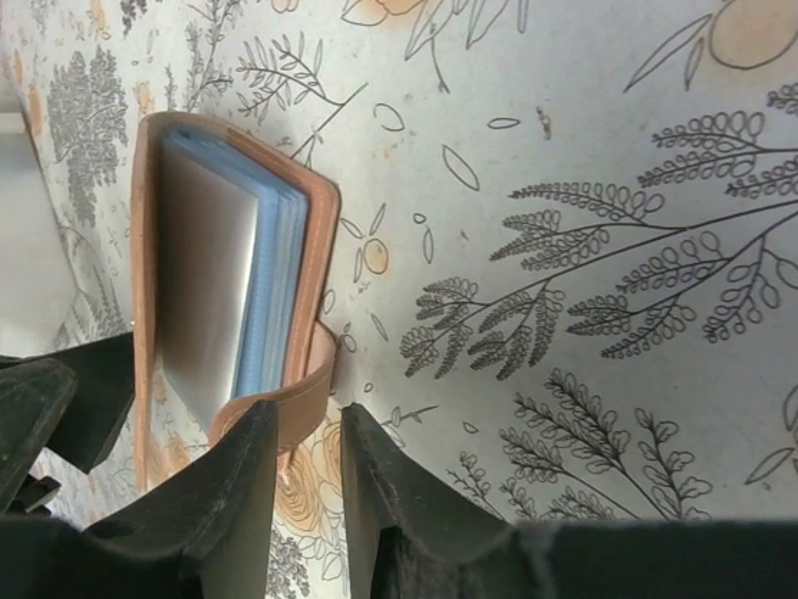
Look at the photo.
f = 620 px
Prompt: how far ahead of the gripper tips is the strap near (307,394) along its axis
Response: 0.014 m.

